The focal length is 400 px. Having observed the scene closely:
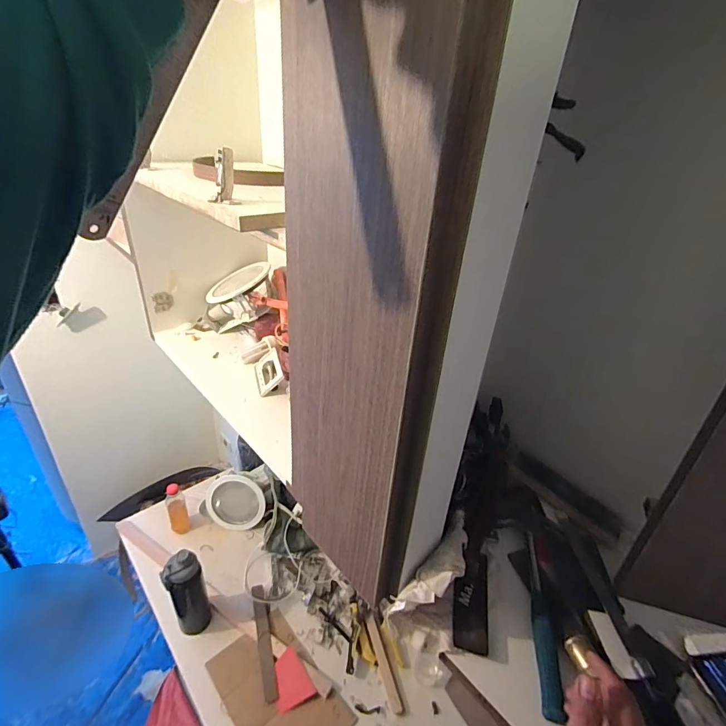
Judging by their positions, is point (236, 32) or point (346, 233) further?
point (236, 32)

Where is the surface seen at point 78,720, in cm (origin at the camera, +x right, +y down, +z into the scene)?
(-112.4, 141.2, 159.8)

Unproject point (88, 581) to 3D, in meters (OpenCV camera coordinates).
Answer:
(-1.305, 1.040, 1.927)

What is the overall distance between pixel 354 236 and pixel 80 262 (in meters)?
1.519

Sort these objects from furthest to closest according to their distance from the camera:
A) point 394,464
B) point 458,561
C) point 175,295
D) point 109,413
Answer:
point 109,413, point 175,295, point 458,561, point 394,464

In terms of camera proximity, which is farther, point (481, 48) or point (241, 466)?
point (241, 466)

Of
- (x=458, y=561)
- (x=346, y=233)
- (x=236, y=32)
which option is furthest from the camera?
(x=236, y=32)

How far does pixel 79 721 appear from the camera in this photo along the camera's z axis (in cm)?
159.7

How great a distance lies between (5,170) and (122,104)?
7.0 centimetres

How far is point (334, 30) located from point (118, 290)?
1.633m

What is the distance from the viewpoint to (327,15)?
294mm

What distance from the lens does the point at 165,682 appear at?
1688 millimetres

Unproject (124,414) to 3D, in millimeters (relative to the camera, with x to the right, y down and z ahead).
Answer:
(-1127, 243, 1912)

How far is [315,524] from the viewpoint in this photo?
584 millimetres

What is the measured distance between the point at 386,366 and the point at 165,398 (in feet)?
6.295

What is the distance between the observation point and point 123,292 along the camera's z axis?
1.629 meters

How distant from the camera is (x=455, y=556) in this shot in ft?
1.647

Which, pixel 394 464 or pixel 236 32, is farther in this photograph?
pixel 236 32

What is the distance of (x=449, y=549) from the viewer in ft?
1.679

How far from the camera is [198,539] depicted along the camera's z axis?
4.223ft

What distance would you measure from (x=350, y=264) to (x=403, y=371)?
0.346 ft

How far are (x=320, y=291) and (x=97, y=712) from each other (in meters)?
2.160

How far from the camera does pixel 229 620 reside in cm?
106.4
